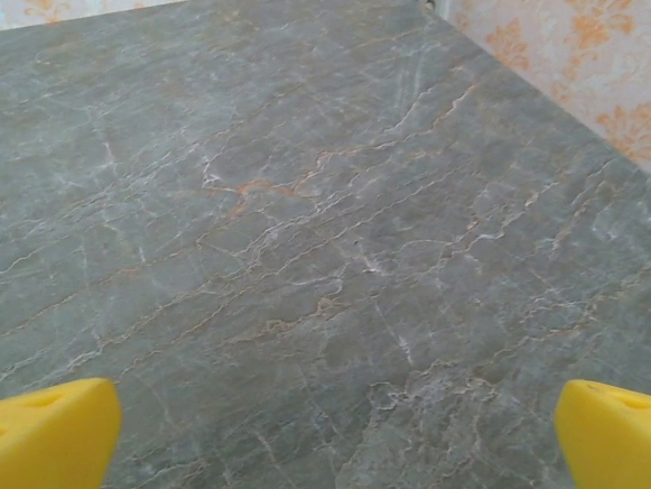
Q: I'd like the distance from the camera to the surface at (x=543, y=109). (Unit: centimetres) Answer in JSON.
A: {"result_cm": 27.4}
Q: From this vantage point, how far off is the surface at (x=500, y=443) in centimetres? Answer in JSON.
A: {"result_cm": 14.8}
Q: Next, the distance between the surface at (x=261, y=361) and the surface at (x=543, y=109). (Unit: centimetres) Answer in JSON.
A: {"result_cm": 23.6}
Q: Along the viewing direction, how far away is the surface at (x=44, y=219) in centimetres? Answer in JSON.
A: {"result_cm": 22.1}
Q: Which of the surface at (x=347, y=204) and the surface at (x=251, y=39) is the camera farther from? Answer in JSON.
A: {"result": "surface at (x=251, y=39)"}
